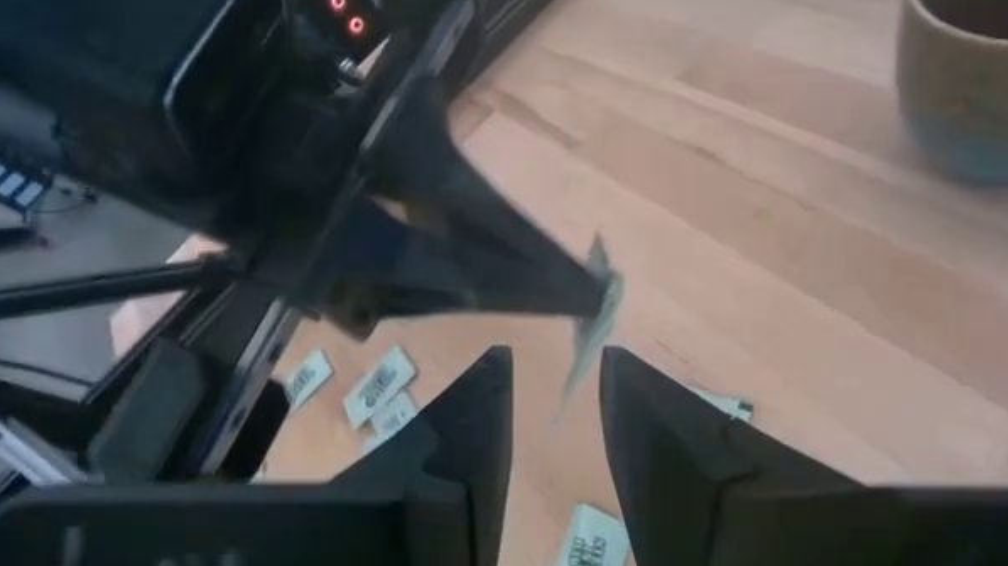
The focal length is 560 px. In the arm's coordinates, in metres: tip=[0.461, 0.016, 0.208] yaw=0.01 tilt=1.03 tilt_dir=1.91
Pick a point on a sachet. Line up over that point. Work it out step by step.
Sachet: at (586, 323)
Spot straight below the gripper: (742, 544)
Offset right in the picture: about -0.009 m
Offset up in the picture: about 0.038 m
Picture right, in the arm's axes = (cos(yaw), sin(yaw)) = (cos(0.01), sin(0.01)) = (1.000, 0.010)
Picture up, in the arm's axes = (-sin(yaw), cos(yaw)) = (-0.010, 1.000)
Move = offset right * picture right + offset up * picture up = -0.009 * (1.000, 0.010) + 0.038 * (-0.010, 1.000) = (-0.009, 0.038) m
Target = tip + move = (0.461, 0.016) + (-0.009, 0.038) = (0.452, 0.054) m
Length of the move = sqrt((-0.009)^2 + 0.038^2) = 0.039 m
Lined up already (within 0.02 m)? 0.039 >= 0.02, so no
